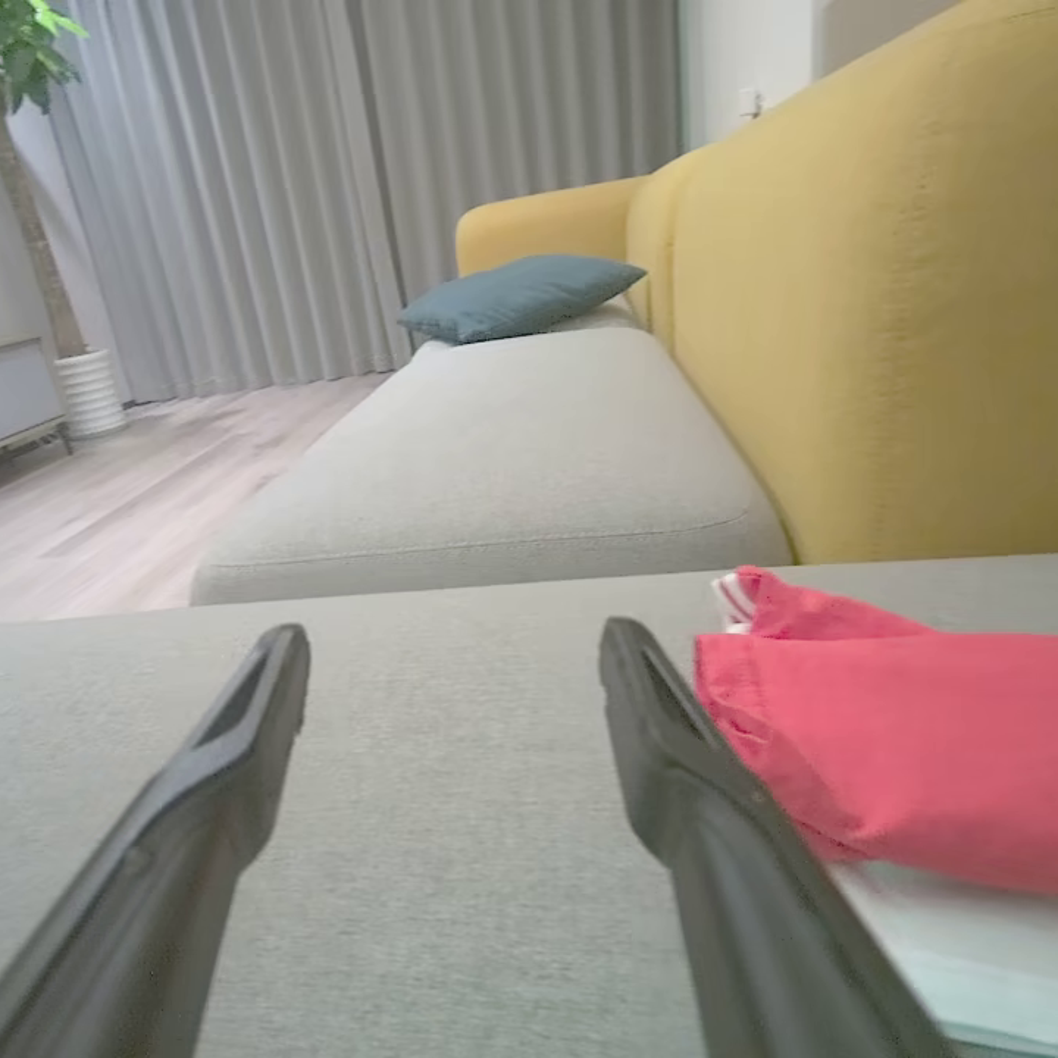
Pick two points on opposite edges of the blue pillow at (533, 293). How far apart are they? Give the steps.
Actual size ≈ 51.8 cm
Edges: (416, 330), (627, 264)
Apparent size = √((627 − 416)² + (330 − 264)²) = 221 px
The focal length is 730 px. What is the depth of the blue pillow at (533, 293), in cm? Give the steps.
Depth = focal length × actual size ÷ apparent size = 730 × 51.8 ÷ 221 = 171.1 cm
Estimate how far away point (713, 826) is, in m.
0.074
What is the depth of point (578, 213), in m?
2.572
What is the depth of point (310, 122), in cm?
334.9
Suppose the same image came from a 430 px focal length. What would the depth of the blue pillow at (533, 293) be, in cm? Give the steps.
Depth = focal length × actual size ÷ apparent size = 430 × 51.8 ÷ 221 = 100.8 cm
